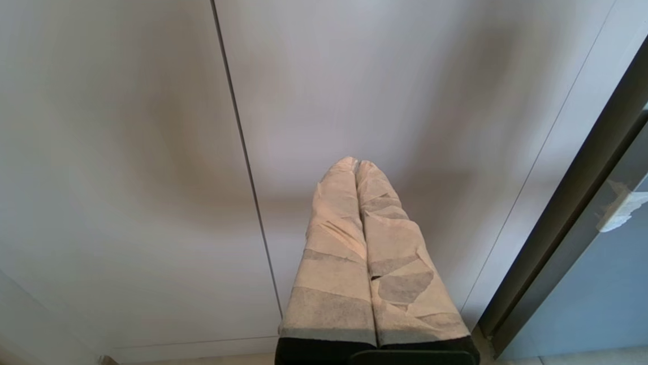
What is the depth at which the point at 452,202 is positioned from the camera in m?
0.65

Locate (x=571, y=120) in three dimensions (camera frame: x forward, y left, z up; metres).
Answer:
(0.544, -0.368, 0.092)

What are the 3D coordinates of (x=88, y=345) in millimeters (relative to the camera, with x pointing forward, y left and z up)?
(933, 612, -424)

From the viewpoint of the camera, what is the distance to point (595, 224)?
62.5 cm

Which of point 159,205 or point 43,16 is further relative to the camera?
point 159,205

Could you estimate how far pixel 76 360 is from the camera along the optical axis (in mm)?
903

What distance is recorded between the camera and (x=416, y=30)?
43.0 cm

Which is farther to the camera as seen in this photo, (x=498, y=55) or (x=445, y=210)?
(x=445, y=210)

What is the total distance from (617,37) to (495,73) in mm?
151

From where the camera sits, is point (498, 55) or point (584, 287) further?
point (584, 287)

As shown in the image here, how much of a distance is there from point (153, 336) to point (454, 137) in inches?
34.26

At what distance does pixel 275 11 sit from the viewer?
0.40 m

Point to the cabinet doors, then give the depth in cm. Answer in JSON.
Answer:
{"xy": [129, 154], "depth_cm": 51.8}

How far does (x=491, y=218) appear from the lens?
2.277 ft

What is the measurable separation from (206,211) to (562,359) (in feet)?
3.62

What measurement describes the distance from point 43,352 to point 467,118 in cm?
100.3

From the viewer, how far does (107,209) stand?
592 mm

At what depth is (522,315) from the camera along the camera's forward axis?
884 mm
